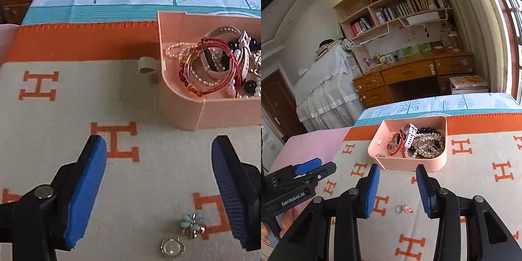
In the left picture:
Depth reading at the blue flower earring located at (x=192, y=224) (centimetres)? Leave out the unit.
21.1

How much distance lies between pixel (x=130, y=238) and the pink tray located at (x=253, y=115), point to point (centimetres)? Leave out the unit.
16.2

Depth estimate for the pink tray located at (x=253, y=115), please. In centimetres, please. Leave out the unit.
23.9

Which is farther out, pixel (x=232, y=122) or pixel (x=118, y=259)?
pixel (x=232, y=122)

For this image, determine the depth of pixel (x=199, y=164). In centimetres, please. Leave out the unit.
23.9

